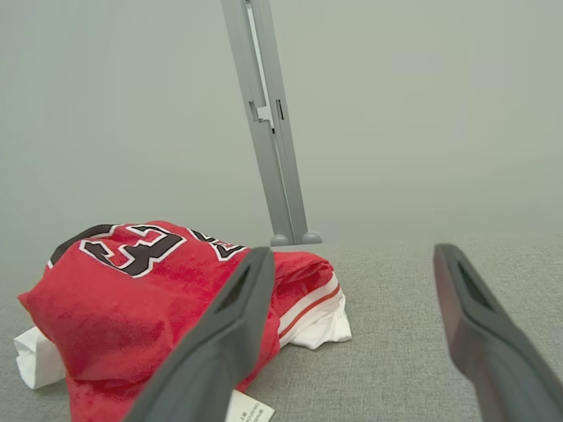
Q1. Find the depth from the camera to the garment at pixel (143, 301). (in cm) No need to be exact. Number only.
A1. 27

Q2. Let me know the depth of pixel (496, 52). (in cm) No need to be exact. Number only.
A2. 61

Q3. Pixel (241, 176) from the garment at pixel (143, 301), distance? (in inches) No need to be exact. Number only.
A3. 22

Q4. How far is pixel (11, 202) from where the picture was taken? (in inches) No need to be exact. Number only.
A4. 38

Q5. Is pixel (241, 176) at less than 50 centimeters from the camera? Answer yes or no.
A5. No.

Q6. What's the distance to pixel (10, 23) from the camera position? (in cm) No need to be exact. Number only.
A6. 80

